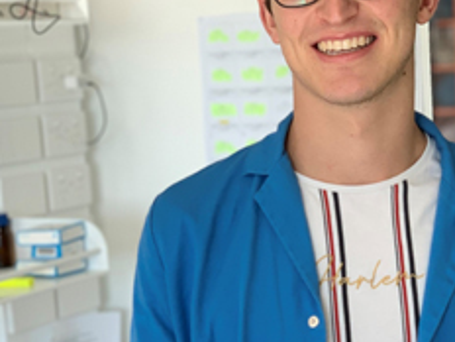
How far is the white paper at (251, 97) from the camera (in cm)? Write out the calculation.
Edge pixels: (241, 13), (249, 145)
True size ~ 30.2 cm
Apparent size = sqrt((249 - 241)**2 + (145 - 13)**2) = 132 px
Focal length ~ 1040 px
Depth = focal length * true size / apparent size = 1040 * 30.2 / 132 = 237.9 cm
